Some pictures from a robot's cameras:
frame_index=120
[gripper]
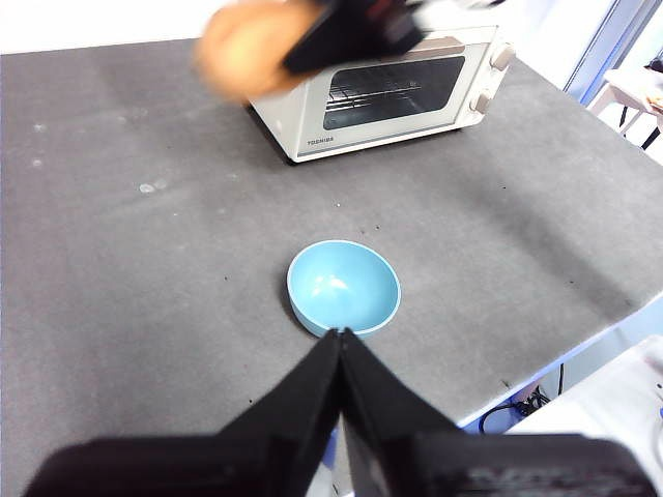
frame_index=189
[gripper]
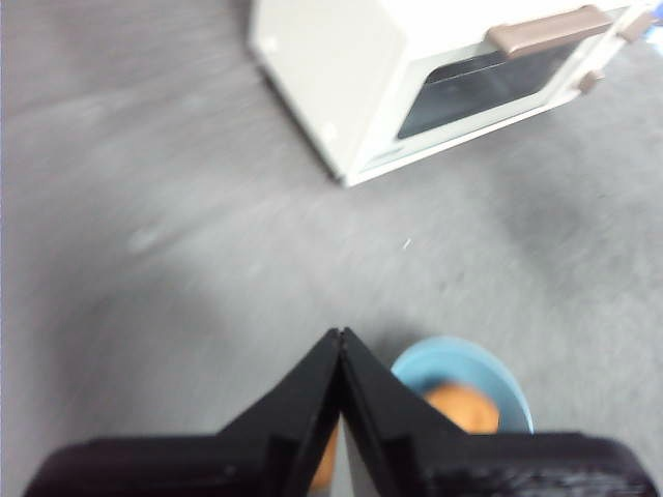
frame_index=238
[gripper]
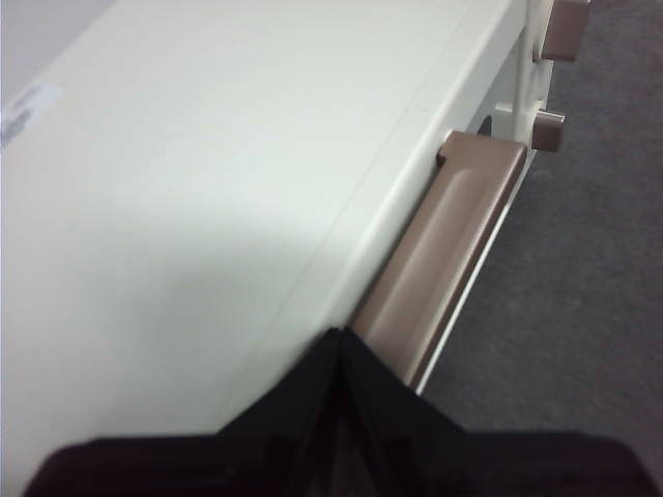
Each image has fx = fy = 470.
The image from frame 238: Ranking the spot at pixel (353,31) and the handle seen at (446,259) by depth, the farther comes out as the spot at pixel (353,31).
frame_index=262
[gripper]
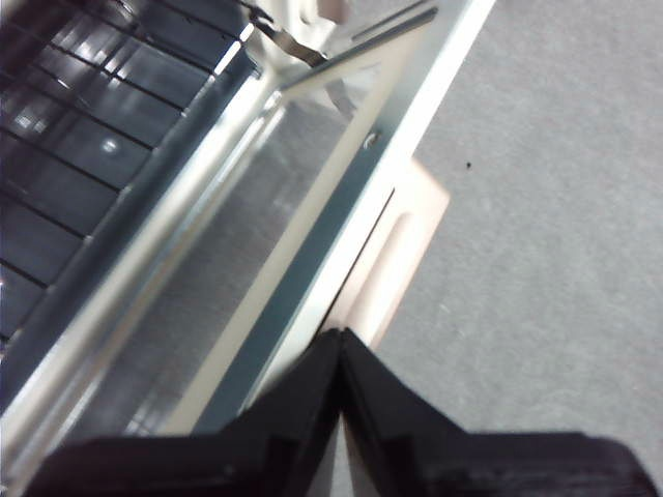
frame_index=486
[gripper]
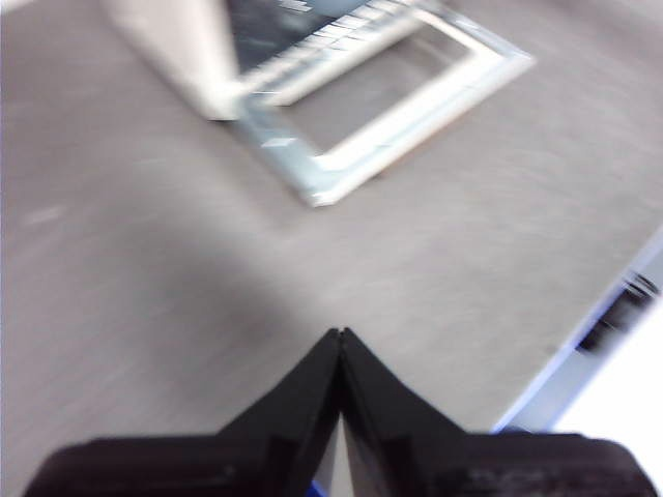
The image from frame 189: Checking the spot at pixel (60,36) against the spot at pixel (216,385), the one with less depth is the spot at pixel (216,385).
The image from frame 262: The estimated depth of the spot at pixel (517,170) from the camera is 33 cm.
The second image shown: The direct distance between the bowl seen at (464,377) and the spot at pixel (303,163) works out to 27 cm.
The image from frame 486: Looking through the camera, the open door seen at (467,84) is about 49 cm away.
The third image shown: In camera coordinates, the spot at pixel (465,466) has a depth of 5 cm.
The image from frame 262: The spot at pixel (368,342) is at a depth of 14 cm.
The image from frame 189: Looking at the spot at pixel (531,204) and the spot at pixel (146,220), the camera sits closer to the spot at pixel (146,220).
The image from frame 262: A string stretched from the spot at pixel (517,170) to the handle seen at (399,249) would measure 21 cm.
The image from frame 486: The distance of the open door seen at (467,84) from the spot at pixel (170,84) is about 34 cm.
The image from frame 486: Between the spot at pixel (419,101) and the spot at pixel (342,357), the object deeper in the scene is the spot at pixel (419,101).
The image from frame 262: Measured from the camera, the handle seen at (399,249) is 15 cm away.
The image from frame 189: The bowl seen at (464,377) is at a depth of 39 cm.
